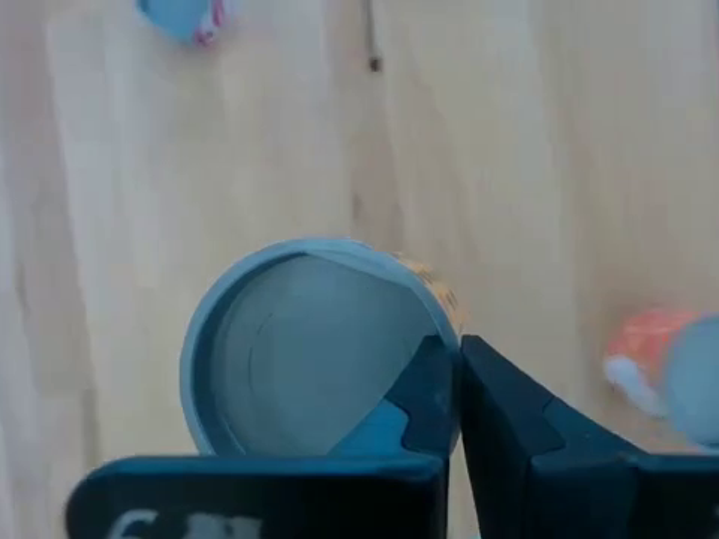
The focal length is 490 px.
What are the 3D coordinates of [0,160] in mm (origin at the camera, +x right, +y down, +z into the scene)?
(-299, -91, 432)

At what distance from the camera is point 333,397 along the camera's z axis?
120 millimetres

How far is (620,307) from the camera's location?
0.859 feet

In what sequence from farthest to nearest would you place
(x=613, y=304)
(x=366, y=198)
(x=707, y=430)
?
(x=366, y=198)
(x=613, y=304)
(x=707, y=430)

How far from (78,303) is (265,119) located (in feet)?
0.729

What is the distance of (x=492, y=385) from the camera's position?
77 millimetres

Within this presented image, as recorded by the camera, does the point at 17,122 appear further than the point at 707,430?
Yes

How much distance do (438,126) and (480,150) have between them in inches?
1.06

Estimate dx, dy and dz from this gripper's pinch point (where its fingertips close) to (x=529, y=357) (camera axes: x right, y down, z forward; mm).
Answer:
(76, 29, 156)

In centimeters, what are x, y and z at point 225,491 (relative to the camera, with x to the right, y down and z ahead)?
(-1.0, 1.6, 3.6)

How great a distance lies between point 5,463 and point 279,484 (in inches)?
20.07

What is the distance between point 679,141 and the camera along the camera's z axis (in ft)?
0.861

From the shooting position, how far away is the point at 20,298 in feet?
1.411

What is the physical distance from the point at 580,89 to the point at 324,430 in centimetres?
24.4

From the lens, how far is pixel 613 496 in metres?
0.037

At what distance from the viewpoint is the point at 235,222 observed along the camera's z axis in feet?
1.391

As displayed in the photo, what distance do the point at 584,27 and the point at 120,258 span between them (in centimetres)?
38.9

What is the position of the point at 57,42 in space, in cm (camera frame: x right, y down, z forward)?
(-25.3, -19.2, 43.1)

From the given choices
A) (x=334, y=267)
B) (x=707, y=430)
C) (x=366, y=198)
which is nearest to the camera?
(x=334, y=267)

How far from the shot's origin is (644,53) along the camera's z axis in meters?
0.264

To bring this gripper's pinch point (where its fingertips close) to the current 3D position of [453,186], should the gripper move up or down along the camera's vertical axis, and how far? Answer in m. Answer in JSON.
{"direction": "up", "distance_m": 0.066}

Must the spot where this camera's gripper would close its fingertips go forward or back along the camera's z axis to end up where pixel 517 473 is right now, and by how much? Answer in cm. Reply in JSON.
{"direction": "back", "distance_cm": 4.8}

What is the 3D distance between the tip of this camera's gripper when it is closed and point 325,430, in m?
0.036

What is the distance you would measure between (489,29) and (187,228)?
0.287 meters

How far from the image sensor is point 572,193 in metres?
0.265

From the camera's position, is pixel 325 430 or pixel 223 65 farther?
pixel 223 65

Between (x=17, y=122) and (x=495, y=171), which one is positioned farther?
(x=17, y=122)
